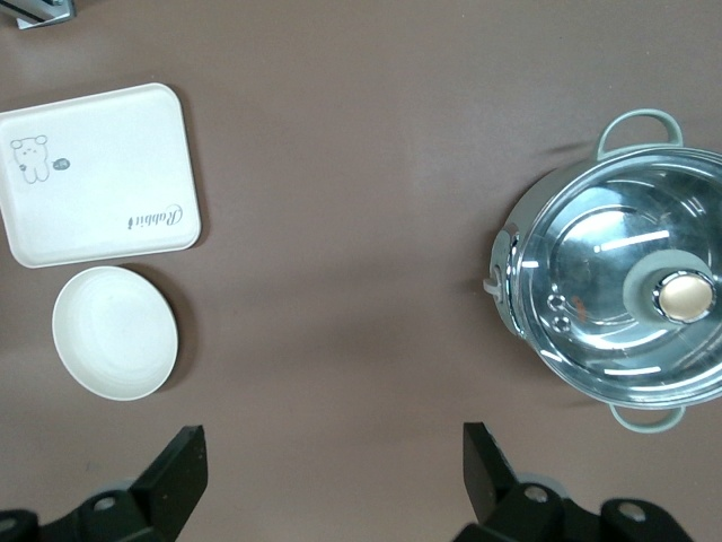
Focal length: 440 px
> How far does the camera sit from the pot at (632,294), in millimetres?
The camera is 370 mm from the pot at (632,294).
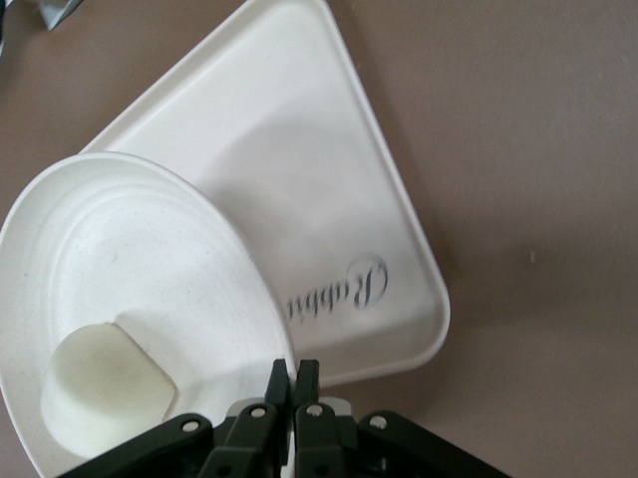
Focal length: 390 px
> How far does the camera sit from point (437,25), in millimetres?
The camera is 188 mm from point (437,25).
